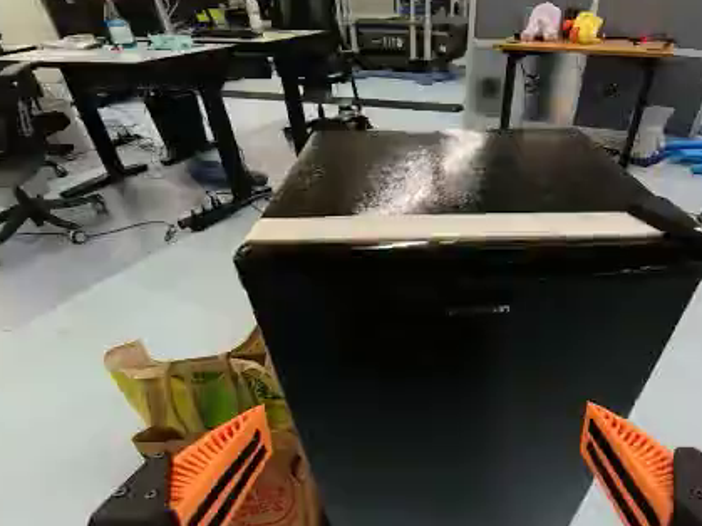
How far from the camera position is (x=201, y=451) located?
0.14 m

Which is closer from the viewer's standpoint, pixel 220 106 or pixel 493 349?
pixel 493 349

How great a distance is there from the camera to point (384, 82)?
17.662 feet

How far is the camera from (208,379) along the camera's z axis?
1.05 metres

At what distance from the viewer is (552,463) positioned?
526 mm

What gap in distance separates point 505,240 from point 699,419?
1134 millimetres

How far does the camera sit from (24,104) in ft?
6.44

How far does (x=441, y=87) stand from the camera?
16.498 feet

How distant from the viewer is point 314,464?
1.897 feet

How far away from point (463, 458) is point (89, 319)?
1.73m

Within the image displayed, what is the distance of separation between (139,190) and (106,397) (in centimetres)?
195.7

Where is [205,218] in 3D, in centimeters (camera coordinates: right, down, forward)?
(-76.5, -22.2, 240.1)

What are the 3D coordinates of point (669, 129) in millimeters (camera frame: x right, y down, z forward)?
(2221, -951, 2626)

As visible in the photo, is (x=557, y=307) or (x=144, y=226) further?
(x=144, y=226)

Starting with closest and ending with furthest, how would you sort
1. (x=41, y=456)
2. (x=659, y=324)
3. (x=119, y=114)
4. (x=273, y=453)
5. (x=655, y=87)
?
1. (x=659, y=324)
2. (x=273, y=453)
3. (x=41, y=456)
4. (x=655, y=87)
5. (x=119, y=114)

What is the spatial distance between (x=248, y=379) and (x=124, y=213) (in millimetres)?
2071

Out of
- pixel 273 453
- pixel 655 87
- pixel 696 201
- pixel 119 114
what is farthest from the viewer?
pixel 119 114

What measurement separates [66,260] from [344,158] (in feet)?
7.08

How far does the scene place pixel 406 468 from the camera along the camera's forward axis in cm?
56.0

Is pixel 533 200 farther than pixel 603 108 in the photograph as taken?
No

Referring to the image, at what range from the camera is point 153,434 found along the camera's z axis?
81.3cm

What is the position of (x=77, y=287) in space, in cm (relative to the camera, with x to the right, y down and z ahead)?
(-119.6, 12.6, 201.6)

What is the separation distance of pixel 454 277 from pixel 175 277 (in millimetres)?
1841
